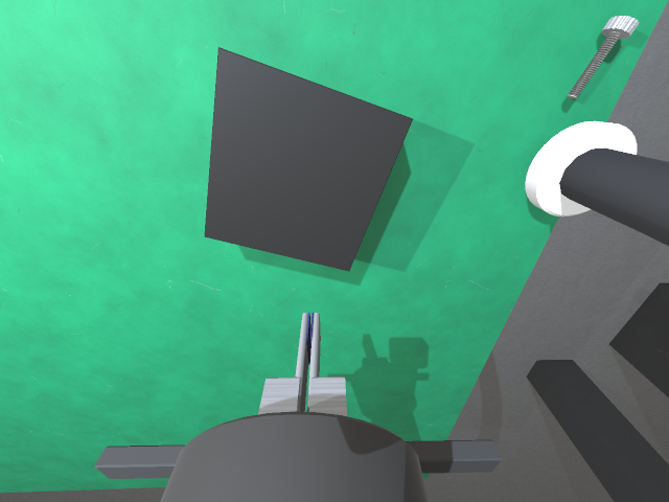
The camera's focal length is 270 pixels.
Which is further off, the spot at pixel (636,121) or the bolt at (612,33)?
The spot at pixel (636,121).
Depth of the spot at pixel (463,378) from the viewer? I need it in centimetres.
About 45.6 cm.
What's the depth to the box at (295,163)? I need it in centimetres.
About 20.9 cm.
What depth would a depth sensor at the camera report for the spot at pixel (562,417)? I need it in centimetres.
About 155.1 cm.
